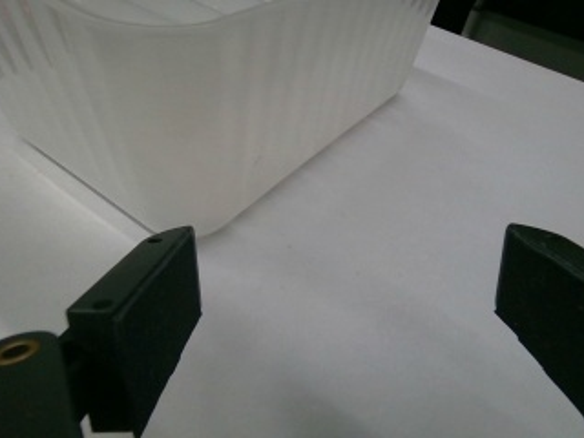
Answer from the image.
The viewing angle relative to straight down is 43°.
